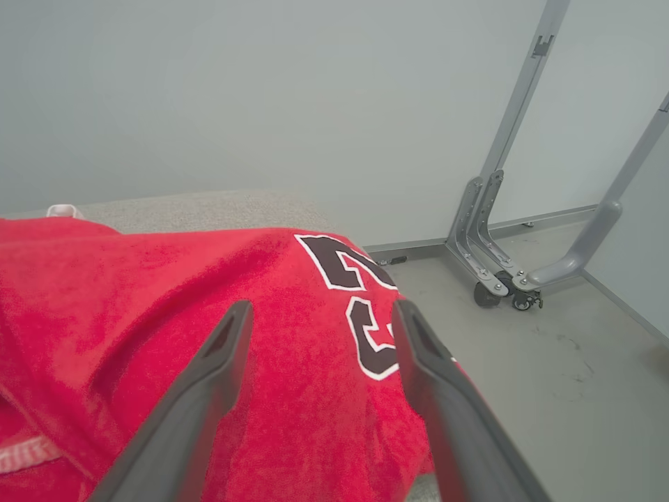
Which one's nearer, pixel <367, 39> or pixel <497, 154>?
pixel <367, 39>
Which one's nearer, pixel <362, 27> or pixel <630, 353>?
pixel <362, 27>
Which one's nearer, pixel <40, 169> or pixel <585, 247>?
pixel <40, 169>
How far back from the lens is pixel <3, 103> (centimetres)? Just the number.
43.5
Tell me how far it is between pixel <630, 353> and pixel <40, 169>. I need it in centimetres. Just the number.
114.3
